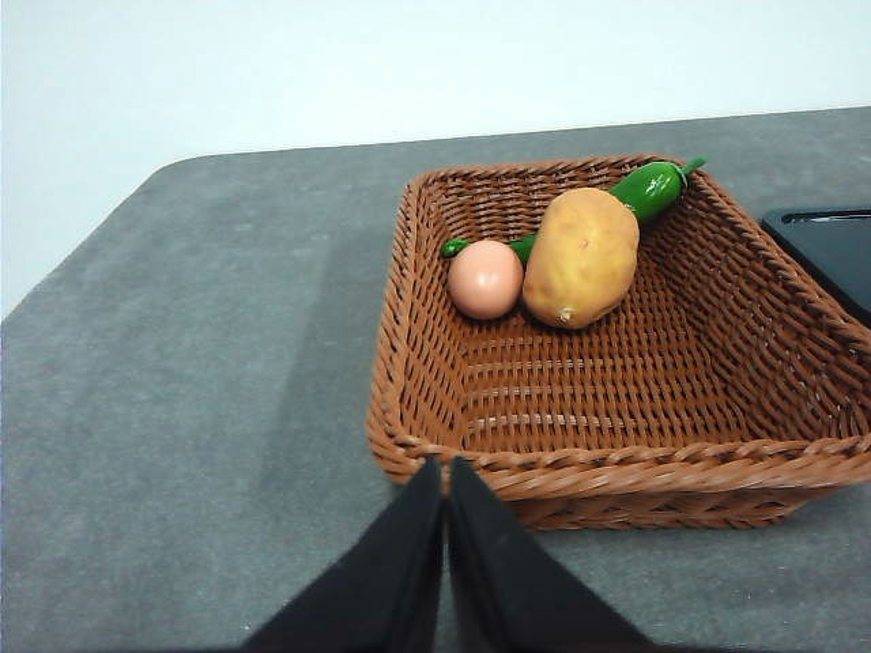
1. Say the depth of the brown wicker basket at [709, 404]. Reply in plain English.
About 0.295 m.
2. The potato at [585, 252] width? Reply in plain English.
About 0.053 m across.
3. What's nearer the camera in this picture, the green pepper at [651, 187] or the potato at [585, 252]? Reply in plain English.
Looks like the potato.
